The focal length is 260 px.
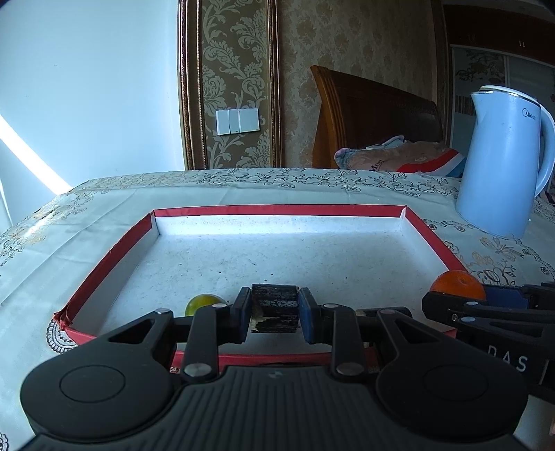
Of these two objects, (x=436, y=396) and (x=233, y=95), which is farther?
(x=233, y=95)

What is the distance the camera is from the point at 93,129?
64.2 centimetres

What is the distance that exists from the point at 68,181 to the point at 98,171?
0.381ft

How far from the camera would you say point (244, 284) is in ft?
0.758

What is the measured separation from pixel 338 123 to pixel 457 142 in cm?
269.4

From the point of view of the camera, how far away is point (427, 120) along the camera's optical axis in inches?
71.43

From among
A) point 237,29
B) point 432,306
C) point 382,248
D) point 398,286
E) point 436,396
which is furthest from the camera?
point 237,29

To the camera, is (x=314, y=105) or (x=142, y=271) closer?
(x=142, y=271)

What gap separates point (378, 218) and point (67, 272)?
38.6 centimetres

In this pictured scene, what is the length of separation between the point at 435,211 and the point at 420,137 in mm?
1764

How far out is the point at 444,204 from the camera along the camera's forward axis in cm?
40.1

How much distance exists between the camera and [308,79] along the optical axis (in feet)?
3.491

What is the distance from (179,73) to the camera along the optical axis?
2.240 ft

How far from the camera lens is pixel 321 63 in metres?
1.075

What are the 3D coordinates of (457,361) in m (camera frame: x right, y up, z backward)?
(0.052, -0.037, -0.053)

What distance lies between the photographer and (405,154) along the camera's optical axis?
1156 mm

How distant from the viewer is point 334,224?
0.990 feet

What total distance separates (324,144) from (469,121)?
277.5 cm

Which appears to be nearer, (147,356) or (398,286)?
(147,356)

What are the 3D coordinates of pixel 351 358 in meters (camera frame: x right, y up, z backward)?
(0.021, -0.035, -0.064)

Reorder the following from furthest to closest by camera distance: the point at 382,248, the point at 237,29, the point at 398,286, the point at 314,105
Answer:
the point at 314,105
the point at 237,29
the point at 382,248
the point at 398,286

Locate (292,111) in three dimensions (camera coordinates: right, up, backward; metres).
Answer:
(0.081, 0.538, -1.081)

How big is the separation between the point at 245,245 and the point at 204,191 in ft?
0.682
